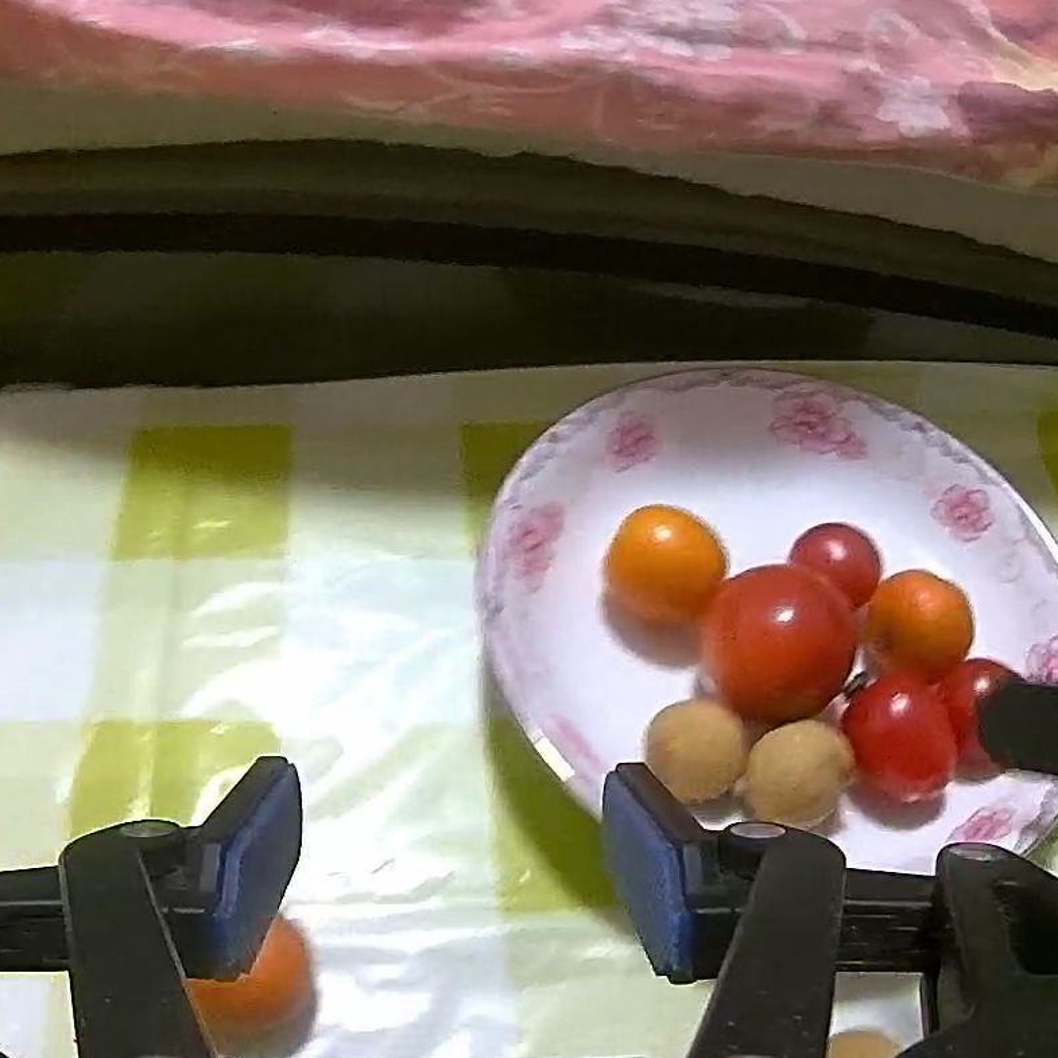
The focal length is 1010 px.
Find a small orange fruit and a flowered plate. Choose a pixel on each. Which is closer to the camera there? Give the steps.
Small orange fruit: pixel (666, 557), depth ≈ 26.8 cm
Flowered plate: pixel (771, 453), depth ≈ 31.7 cm
Depths: 26.8 < 31.7
Answer: small orange fruit
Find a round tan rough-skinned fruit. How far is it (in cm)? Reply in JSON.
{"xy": [697, 739], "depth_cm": 23.8}
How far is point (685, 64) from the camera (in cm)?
25.5
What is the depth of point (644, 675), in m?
0.27
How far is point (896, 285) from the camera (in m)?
0.33
